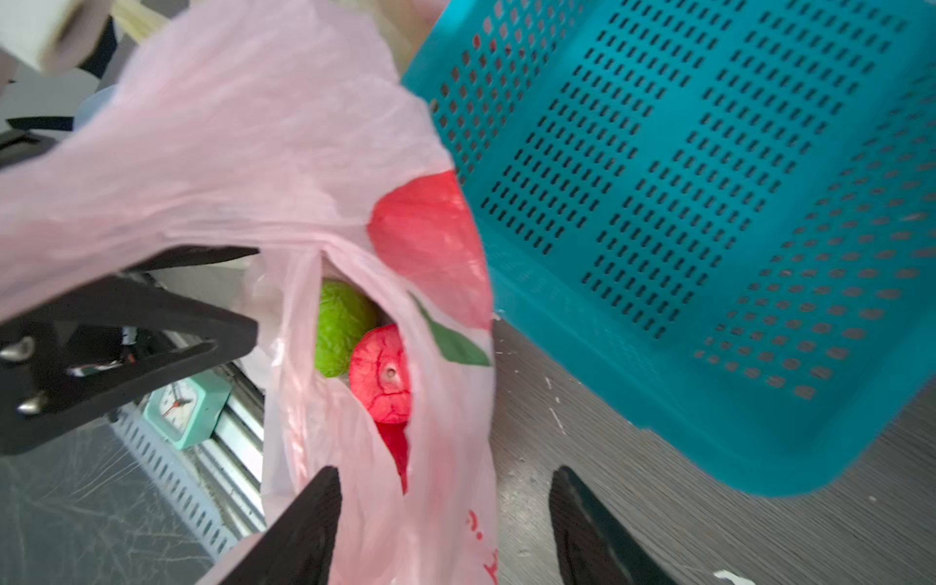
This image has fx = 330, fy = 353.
nearest to the jaws — the teal basket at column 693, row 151 or the green fruit?
a: the teal basket
b: the green fruit
b

Before grasping the pink bag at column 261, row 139, what lateral and vertical alignment move is needed?
a: 47 millimetres to the left, 84 millimetres down
b: 47 millimetres to the right, 84 millimetres down
c: 47 millimetres to the left, 84 millimetres up
d: 47 millimetres to the right, 84 millimetres up
c

Estimate the camera's range to the pink bag.
a: 371 millimetres
b: 171 millimetres
c: 78 millimetres
c

